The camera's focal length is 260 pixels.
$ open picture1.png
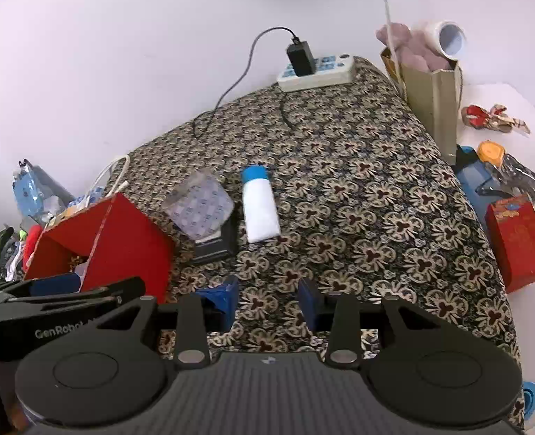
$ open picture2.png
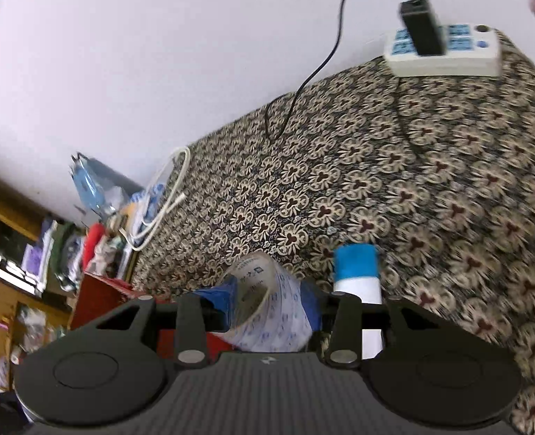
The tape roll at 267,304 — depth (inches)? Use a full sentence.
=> From the viewpoint of this photo, the tape roll at 267,304 is 6.9 in away.
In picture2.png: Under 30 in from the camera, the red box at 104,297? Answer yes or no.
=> Yes.
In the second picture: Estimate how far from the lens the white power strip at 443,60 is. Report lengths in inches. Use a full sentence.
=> From where the picture was taken, the white power strip at 443,60 is about 8.4 in away.
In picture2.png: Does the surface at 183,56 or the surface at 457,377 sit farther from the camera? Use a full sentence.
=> Of the surface at 183,56 and the surface at 457,377, the camera is farther from the surface at 183,56.
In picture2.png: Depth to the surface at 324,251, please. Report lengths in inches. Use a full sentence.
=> The surface at 324,251 is at a depth of 10.0 in.
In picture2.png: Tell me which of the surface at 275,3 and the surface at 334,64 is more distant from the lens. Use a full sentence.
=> Of the surface at 275,3 and the surface at 334,64, the one farther from the camera is the surface at 334,64.
